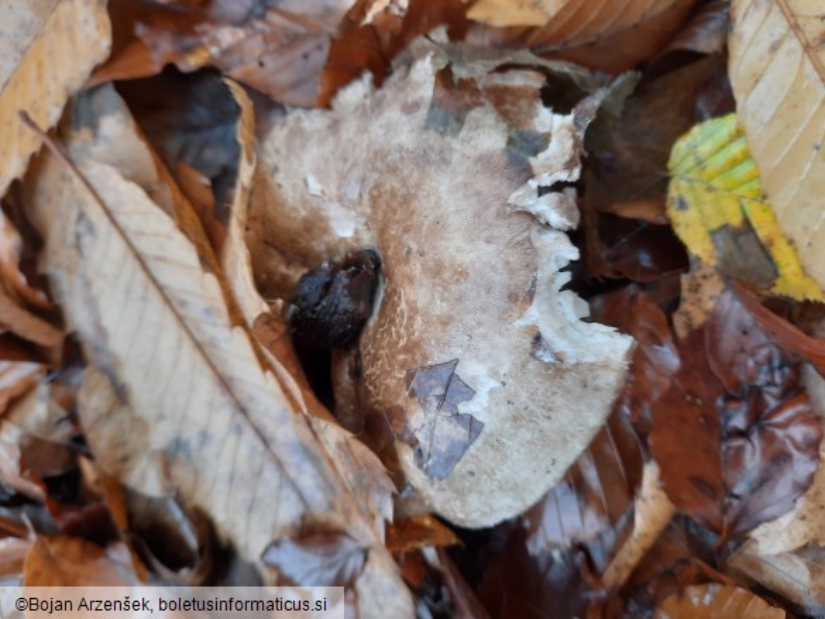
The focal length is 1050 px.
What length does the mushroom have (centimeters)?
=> 10.6 centimetres
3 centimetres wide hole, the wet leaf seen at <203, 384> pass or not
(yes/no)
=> No
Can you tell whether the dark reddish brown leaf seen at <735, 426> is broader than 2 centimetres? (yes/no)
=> Yes
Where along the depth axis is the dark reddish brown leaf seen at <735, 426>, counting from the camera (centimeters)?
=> 26.5 centimetres
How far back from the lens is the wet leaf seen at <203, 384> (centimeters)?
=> 28.9 centimetres
